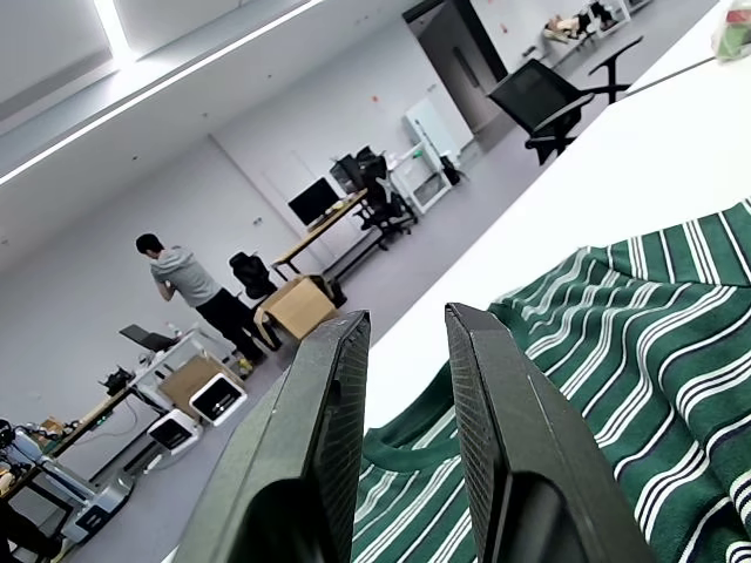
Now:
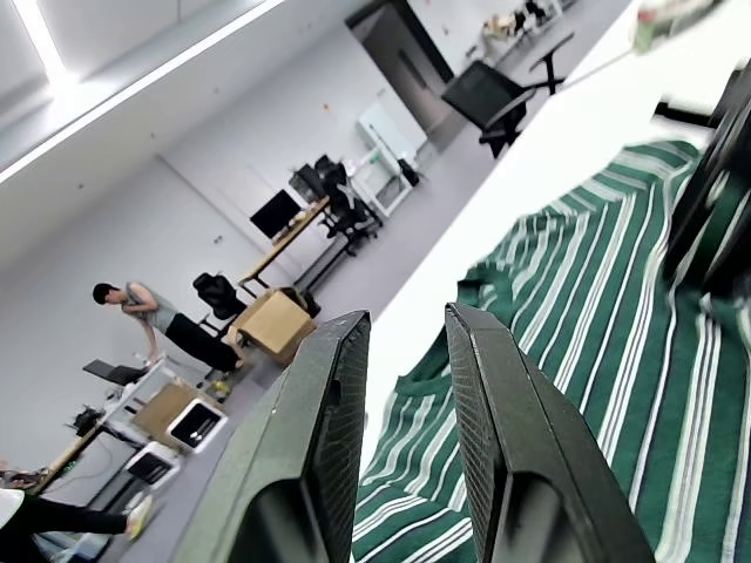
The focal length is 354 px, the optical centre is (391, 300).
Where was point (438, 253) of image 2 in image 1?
[461, 266]
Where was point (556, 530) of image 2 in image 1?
on the gripper
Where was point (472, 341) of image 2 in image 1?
on the gripper
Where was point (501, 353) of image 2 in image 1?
on the gripper
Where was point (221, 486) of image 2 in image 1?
on the gripper
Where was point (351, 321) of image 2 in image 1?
on the gripper
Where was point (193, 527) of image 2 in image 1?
on the gripper
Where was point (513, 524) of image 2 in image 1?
on the gripper
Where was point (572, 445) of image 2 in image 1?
on the gripper
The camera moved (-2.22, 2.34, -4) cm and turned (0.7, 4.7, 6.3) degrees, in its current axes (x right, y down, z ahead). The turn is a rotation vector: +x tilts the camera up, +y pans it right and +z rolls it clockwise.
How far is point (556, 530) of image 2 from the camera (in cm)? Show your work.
Same point in image 1: it moves with the camera, so can't triangulate
Estimated depth ≈ 5.0 cm
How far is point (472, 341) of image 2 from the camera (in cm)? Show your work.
Same point in image 1: it moves with the camera, so can't triangulate
Estimated depth ≈ 7.4 cm
